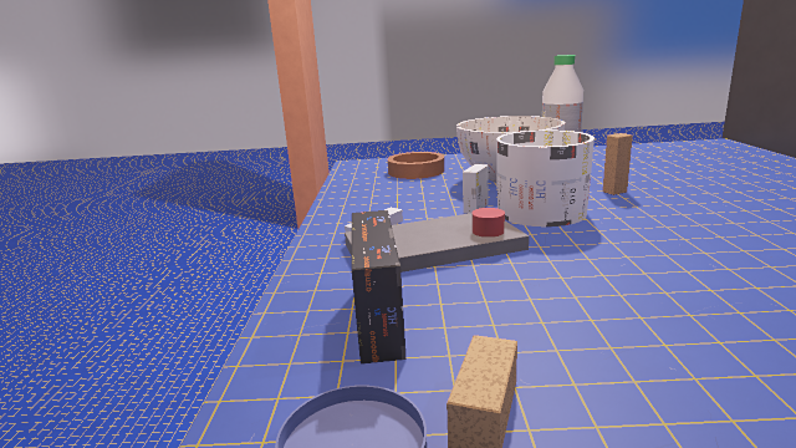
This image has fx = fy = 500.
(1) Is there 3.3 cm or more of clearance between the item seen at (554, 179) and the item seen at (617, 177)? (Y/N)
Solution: Y
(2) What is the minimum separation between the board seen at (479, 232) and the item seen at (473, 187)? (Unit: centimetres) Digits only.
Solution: 3.2
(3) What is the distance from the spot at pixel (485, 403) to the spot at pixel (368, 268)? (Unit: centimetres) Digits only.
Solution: 10.9
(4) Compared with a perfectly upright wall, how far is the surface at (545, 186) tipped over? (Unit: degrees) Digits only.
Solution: 1
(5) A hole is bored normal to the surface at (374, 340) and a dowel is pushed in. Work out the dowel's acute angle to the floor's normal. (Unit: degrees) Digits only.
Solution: 90
